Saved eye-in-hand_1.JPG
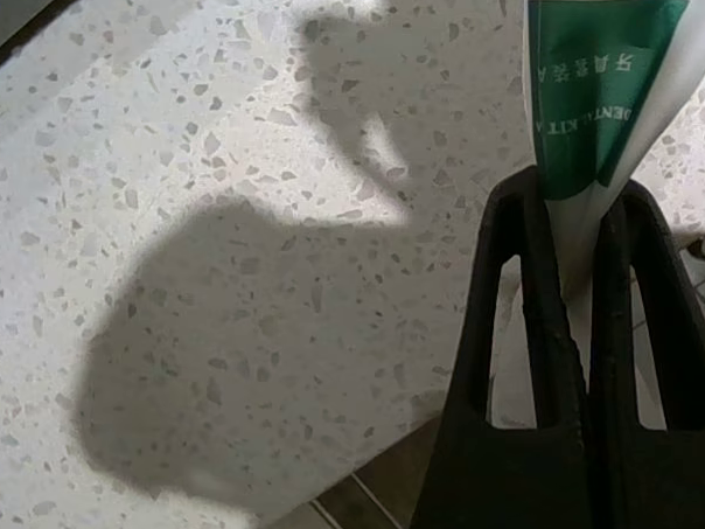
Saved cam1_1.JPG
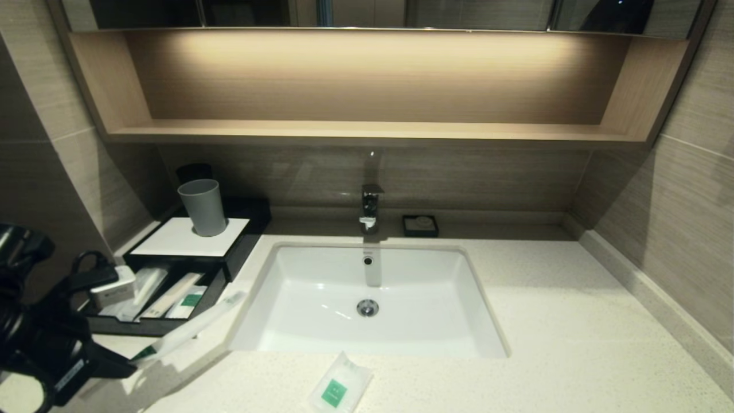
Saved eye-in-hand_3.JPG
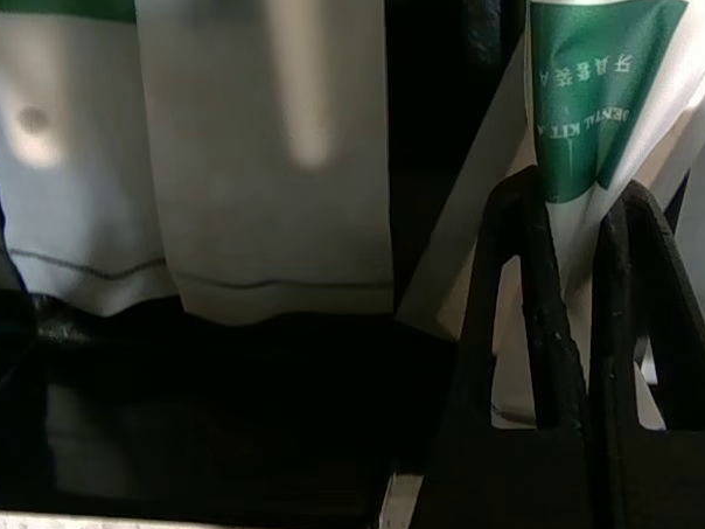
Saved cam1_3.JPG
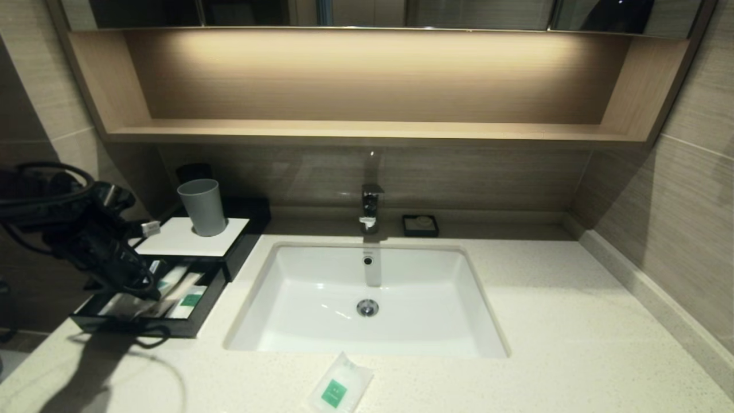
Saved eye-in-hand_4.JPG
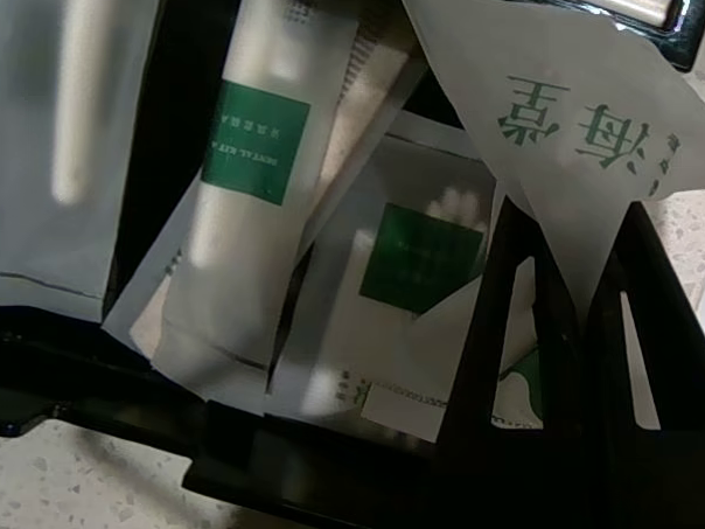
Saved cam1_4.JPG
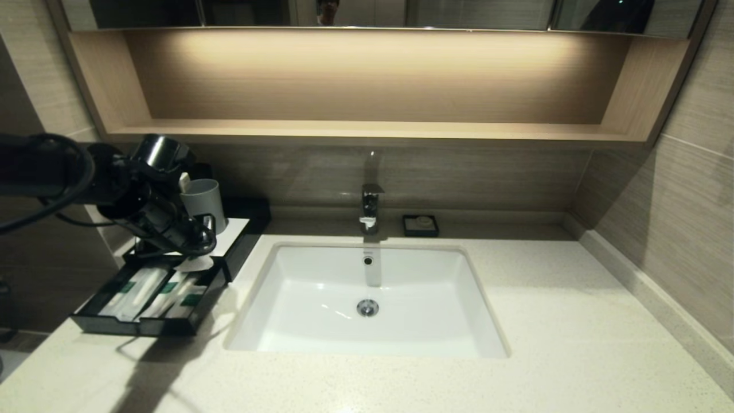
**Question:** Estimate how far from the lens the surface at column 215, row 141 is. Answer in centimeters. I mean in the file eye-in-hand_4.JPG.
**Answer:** 21.4 cm

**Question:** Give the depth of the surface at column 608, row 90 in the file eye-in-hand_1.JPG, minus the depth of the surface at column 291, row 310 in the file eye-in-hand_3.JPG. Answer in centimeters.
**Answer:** -4.0 cm

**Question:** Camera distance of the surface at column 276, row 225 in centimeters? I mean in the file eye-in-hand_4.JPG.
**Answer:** 22.0 cm

